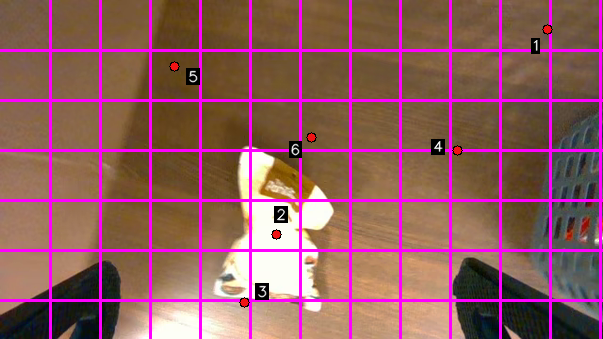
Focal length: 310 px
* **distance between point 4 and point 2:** 286mm
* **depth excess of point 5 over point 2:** 110mm
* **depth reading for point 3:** 463mm
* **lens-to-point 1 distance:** 442mm
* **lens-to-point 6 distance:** 476mm
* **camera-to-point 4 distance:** 442mm
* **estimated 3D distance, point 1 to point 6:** 380mm
